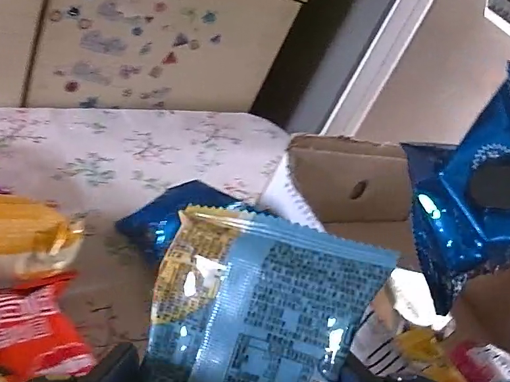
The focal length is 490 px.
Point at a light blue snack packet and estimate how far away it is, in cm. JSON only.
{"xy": [257, 342], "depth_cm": 12.3}
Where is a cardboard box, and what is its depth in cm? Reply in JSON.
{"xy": [343, 185], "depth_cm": 37.3}
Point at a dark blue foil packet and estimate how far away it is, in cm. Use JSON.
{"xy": [468, 204], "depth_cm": 17.6}
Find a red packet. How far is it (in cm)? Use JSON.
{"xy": [15, 329], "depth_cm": 19.7}
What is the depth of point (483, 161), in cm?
17.5
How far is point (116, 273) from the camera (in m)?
0.292
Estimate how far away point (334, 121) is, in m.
0.548
